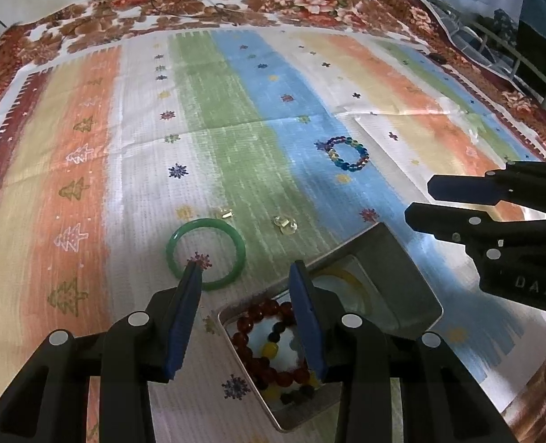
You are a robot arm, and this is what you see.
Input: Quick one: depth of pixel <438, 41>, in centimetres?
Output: 84.8
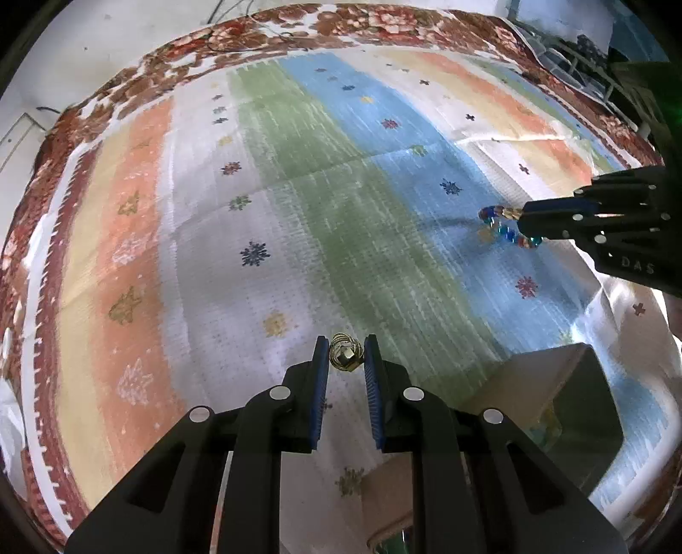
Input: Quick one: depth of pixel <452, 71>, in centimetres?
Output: 39.8
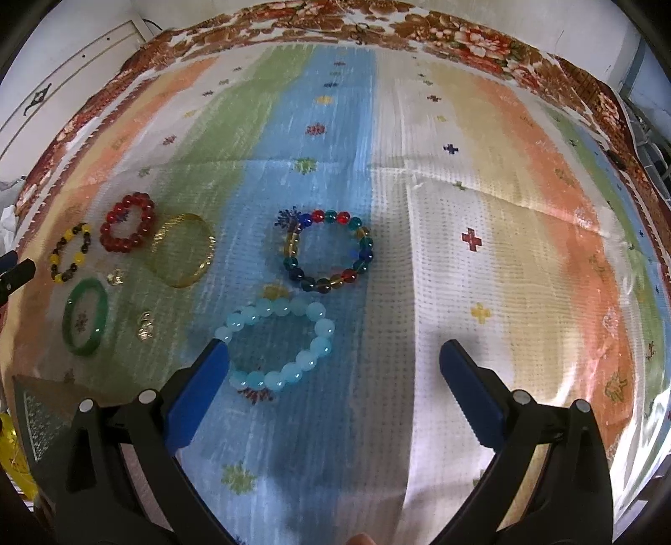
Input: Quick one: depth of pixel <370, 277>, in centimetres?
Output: 16.7
